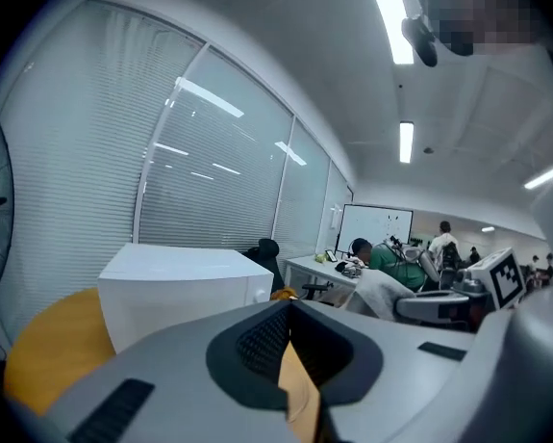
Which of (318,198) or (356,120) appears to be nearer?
(318,198)

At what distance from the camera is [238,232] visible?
44.86 inches

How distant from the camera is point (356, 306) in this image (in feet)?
0.591

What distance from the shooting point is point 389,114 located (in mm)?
1918

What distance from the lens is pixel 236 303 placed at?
367 mm

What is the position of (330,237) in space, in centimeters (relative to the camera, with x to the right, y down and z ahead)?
(104.6, 30.5, 269.1)

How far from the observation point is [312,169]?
1.876m

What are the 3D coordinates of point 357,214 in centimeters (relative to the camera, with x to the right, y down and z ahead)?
(143.7, -14.3, 237.1)

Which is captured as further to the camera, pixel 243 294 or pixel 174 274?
pixel 243 294

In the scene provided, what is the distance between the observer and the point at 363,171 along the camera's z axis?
3.643 m

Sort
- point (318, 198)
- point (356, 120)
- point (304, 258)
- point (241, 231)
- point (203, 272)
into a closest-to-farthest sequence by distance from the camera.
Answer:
point (203, 272)
point (241, 231)
point (304, 258)
point (318, 198)
point (356, 120)

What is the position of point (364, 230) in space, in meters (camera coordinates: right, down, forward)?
(1.506, 0.145, 2.248)

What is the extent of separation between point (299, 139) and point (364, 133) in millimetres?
2211

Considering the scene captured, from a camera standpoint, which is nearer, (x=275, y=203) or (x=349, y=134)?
(x=275, y=203)

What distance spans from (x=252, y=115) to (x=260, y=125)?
0.112 meters

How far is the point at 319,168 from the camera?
204.4 cm

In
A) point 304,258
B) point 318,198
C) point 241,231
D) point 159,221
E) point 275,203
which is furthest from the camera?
point 318,198

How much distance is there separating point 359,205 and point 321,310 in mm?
2727

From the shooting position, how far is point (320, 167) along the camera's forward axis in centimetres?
206.7

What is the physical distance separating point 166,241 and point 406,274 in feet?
6.370

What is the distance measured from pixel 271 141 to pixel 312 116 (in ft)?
3.228

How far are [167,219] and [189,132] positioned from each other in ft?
1.785

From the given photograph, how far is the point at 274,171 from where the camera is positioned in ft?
4.479
